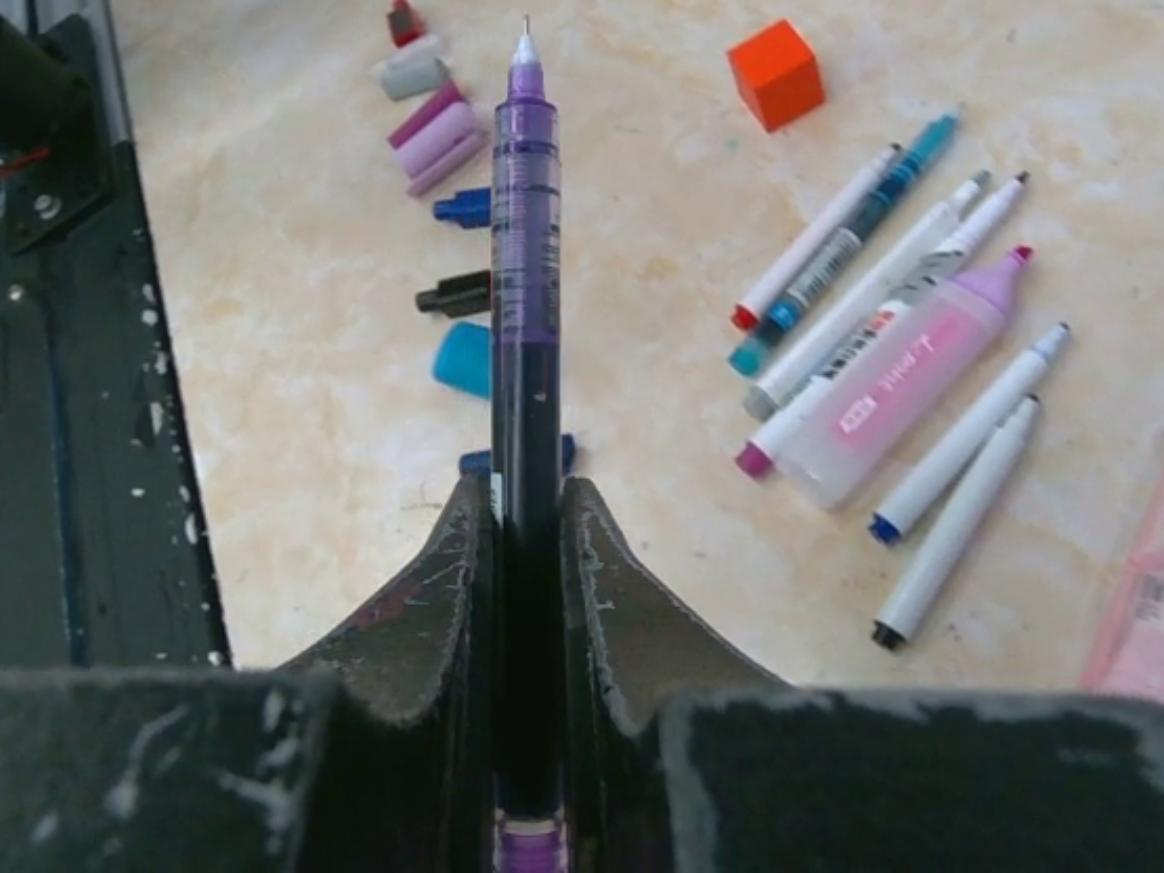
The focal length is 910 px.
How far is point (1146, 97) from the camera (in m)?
0.294
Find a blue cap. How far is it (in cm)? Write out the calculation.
Position in the image: (464, 357)
Opposite edges: (461, 388), (464, 321)
Size in the image = √((464 − 461)² + (388 − 321)²) = 67 px
Physical size ≈ 2.6 cm
Distance = focal length × physical size ÷ size in the image = 910 × 2.6 ÷ 67 = 35.3 cm
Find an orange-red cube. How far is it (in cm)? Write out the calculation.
Position in the image: (772, 59)
Opposite edges: (753, 36), (801, 115)
Size in the image = √((801 − 753)² + (115 − 36)²) = 92 px
Physical size ≈ 3.4 cm
Distance = focal length × physical size ÷ size in the image = 910 × 3.4 ÷ 92 = 33.6 cm
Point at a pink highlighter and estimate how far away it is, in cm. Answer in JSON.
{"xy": [1162, 653], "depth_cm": 21.4}
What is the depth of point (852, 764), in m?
0.033
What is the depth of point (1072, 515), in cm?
24.8
